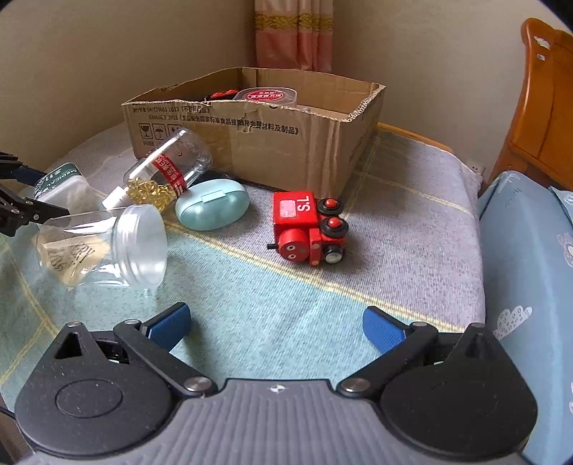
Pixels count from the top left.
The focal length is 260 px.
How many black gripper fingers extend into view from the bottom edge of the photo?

There are two black gripper fingers at the bottom edge.

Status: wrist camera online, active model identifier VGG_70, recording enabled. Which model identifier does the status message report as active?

The active model identifier is VGG_70.

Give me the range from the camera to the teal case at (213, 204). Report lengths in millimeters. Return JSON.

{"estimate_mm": 192}

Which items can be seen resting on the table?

The table holds an open brown box, a red blocky object, a rounded teal object and some shiny white or silver rounded objects.

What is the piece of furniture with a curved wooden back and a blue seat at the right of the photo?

It is a chair.

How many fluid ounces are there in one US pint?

16 US fluid ounces

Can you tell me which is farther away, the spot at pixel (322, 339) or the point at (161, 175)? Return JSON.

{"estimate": "point at (161, 175)"}

